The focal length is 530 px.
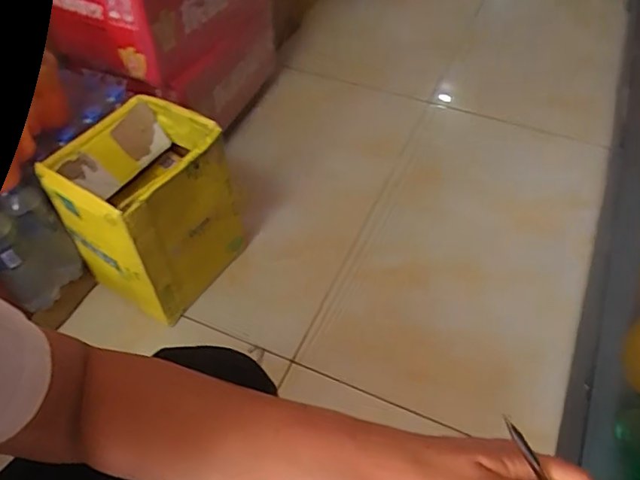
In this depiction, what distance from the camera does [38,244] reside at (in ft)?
2.87

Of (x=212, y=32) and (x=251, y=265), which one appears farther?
(x=212, y=32)

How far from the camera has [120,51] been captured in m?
0.99

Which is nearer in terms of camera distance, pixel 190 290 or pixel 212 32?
pixel 190 290

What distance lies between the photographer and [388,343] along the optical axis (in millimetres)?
911

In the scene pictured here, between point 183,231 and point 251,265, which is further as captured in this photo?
point 251,265

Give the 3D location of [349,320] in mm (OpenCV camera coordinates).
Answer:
(54, 146, 954)

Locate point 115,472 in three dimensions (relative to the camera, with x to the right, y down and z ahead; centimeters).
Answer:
(-13.5, 15.3, 34.6)

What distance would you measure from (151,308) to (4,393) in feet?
2.16

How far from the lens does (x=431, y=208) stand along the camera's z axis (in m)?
1.22

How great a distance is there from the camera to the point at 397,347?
2.959 ft

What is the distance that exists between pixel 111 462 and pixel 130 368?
6.0cm

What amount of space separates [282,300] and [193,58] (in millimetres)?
594

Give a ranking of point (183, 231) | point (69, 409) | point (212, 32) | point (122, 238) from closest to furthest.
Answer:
point (69, 409)
point (122, 238)
point (183, 231)
point (212, 32)

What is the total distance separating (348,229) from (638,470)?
678mm

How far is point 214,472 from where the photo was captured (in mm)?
336

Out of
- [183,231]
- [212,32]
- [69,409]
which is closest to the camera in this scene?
[69,409]

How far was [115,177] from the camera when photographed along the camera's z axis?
88.9 cm

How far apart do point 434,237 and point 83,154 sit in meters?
0.76

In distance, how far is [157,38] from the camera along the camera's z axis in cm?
96.5

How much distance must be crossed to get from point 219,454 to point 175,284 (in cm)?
61.2

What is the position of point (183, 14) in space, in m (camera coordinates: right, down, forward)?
(-0.261, -0.430, 1.003)

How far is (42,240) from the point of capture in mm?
878
